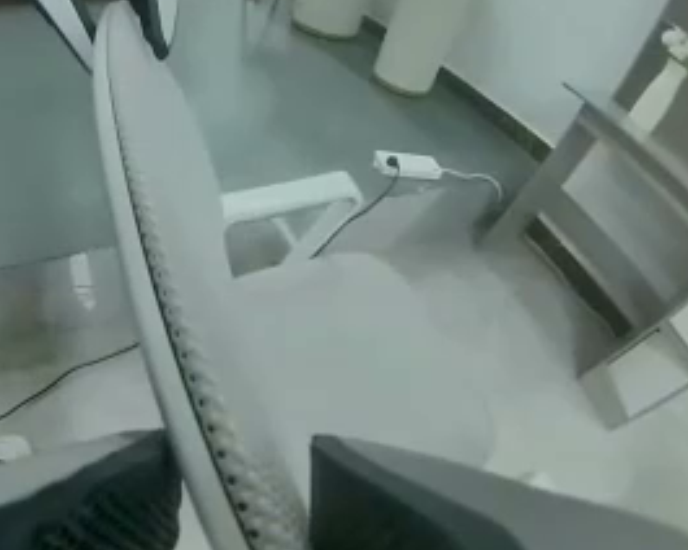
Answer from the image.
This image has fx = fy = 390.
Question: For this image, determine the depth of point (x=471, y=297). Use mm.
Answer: 1512 millimeters

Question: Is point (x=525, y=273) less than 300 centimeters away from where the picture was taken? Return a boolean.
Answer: true

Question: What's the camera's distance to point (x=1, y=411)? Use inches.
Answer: 29.6 inches

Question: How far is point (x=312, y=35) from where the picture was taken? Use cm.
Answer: 202.9 centimeters

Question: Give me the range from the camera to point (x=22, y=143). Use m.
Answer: 0.878 meters

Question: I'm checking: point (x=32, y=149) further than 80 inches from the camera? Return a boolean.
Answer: false

